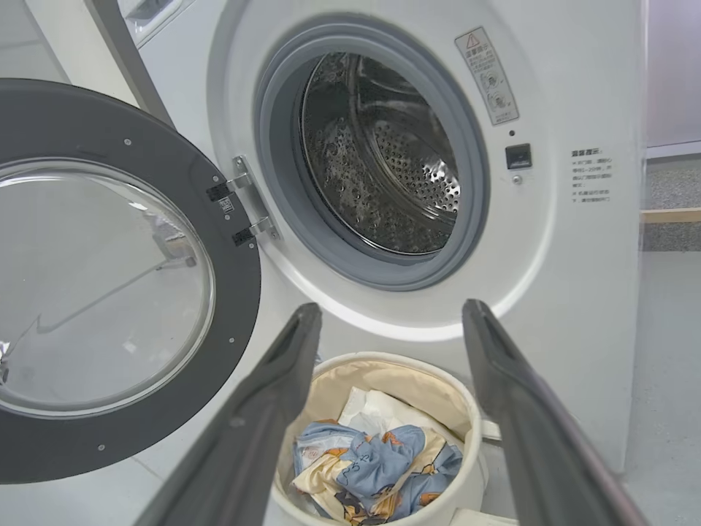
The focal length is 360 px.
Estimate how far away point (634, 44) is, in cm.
23.4
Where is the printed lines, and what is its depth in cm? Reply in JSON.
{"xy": [591, 175], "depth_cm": 29.0}
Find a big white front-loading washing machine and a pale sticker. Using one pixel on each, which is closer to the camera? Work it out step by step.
Big white front-loading washing machine: pixel (584, 292), depth ≈ 34.8 cm
Pale sticker: pixel (488, 77), depth ≈ 30.5 cm
Depths: 30.5 < 34.8
Closer to the camera: pale sticker
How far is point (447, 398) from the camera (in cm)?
48.5
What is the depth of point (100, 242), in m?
0.416
